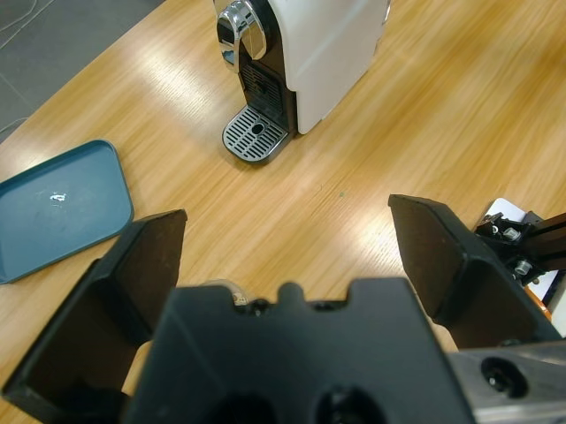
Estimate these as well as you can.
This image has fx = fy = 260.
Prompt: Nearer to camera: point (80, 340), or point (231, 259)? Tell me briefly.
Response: Point (80, 340) is closest.

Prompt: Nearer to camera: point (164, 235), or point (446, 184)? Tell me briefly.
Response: Point (164, 235) is closest.

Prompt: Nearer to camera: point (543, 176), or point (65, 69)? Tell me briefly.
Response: Point (543, 176) is closest.

